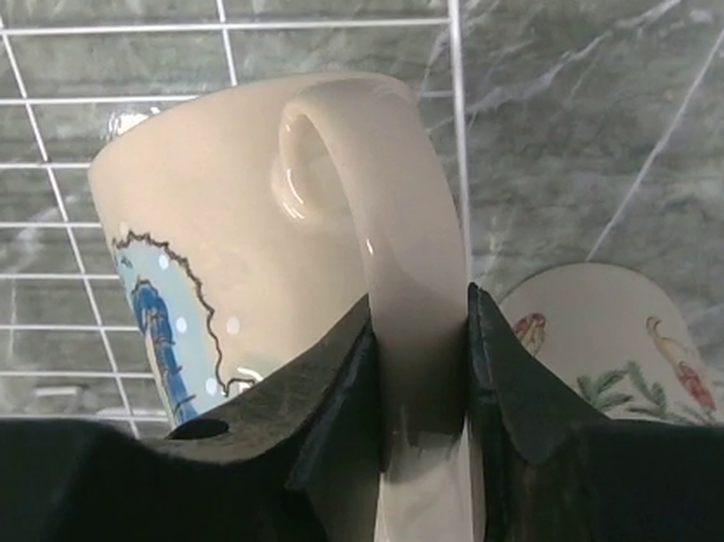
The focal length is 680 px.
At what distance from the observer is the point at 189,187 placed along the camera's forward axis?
0.507 ft

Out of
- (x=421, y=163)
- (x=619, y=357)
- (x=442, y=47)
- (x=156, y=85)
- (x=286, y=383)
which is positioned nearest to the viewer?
(x=286, y=383)

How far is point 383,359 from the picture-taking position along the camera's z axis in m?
0.103

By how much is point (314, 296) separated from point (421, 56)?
16.8 cm

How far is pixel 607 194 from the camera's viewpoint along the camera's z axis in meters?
0.299

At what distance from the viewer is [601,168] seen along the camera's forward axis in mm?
293

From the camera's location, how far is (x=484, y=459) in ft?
0.108

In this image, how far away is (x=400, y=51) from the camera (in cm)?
28.4

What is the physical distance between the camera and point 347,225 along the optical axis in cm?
15.2

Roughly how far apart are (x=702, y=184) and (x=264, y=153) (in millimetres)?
222

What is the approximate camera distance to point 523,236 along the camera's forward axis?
0.317m

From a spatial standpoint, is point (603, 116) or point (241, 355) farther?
point (603, 116)

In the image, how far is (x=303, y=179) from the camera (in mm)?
148

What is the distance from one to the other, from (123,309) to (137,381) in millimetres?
48

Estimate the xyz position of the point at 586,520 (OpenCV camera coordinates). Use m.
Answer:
(0.011, 0.012, 0.032)

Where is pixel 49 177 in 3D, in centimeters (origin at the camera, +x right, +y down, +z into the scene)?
(-15.0, -4.6, 34.7)

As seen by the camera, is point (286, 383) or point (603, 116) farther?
point (603, 116)

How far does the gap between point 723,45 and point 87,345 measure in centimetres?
35.4

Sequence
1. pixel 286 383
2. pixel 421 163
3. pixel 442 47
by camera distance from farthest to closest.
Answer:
pixel 442 47 → pixel 421 163 → pixel 286 383

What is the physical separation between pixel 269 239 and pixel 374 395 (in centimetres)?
6.9

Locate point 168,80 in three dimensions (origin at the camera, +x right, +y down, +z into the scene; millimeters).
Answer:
(-85, -85, 310)

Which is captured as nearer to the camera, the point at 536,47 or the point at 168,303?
the point at 168,303

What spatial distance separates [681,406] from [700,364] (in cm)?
4.6
